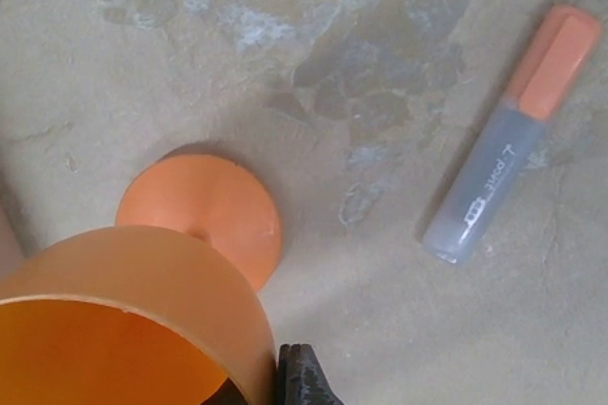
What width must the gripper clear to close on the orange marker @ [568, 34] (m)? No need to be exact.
about 0.02 meters
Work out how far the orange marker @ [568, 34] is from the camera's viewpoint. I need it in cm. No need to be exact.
about 23 centimeters
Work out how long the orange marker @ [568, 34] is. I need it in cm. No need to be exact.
about 12 centimeters
